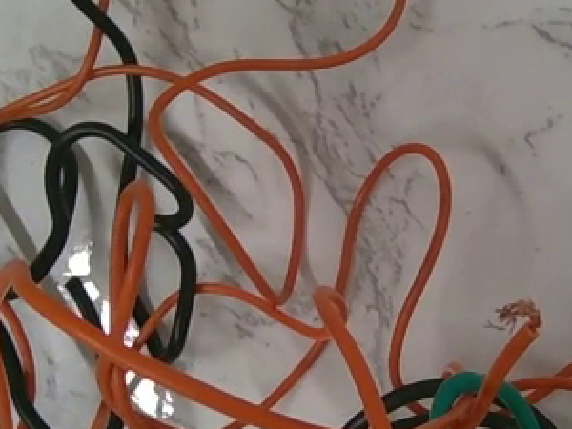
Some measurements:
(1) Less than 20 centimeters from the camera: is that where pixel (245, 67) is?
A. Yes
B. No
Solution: A
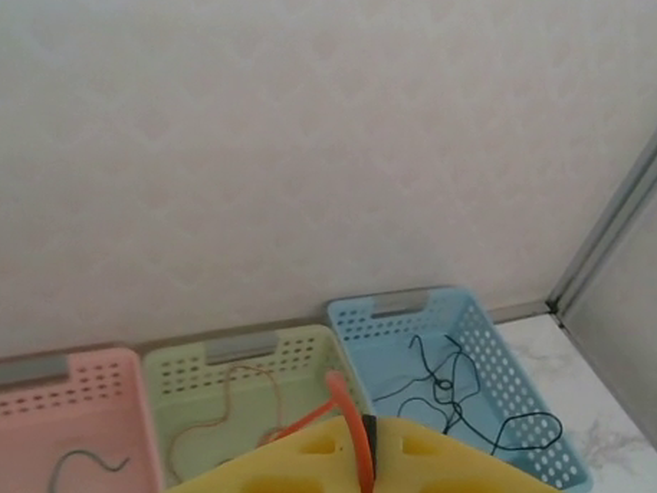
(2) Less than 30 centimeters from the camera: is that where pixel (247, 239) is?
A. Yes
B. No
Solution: B
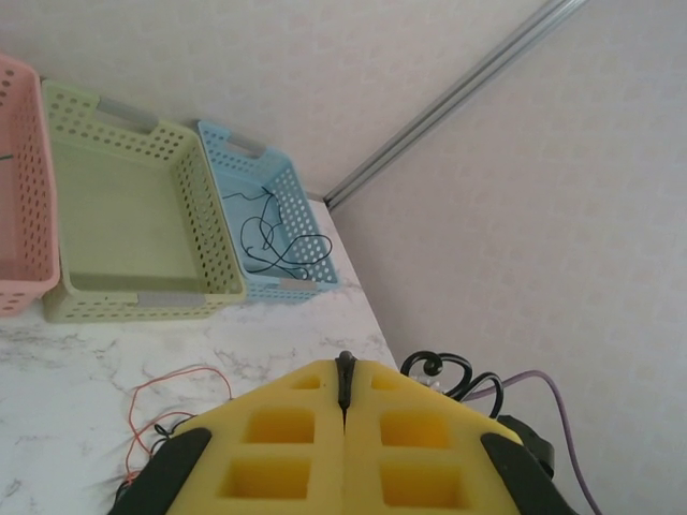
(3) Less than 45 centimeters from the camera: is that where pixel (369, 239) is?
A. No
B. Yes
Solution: A
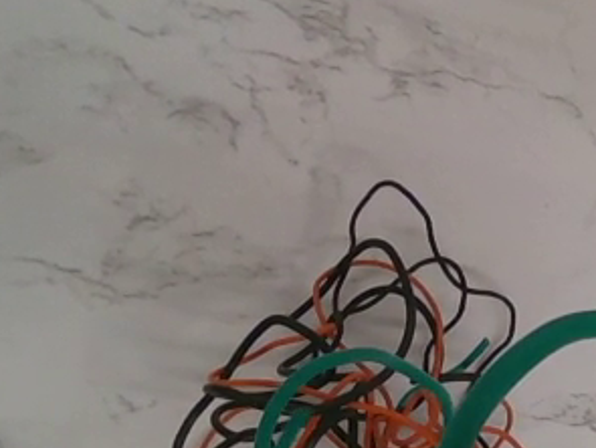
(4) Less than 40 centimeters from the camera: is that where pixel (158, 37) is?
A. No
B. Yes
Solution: B
